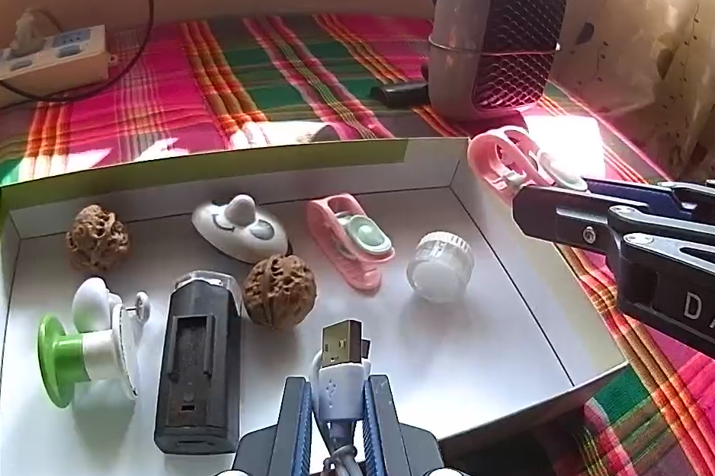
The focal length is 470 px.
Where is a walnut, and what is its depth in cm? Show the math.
Pixel: (280, 287)
Edge pixels: (279, 254), (279, 328)
Size in the image = 328 - 254 = 74 px
Real size: about 2.8 cm
Distance from the camera = focal length * real size / size in the image = 470 * 2.8 / 74 = 17.8 cm
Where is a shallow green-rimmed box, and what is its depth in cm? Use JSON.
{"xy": [514, 356], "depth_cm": 19.3}
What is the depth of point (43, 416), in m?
0.14
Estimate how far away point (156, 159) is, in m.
0.19
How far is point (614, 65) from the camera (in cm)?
58.6
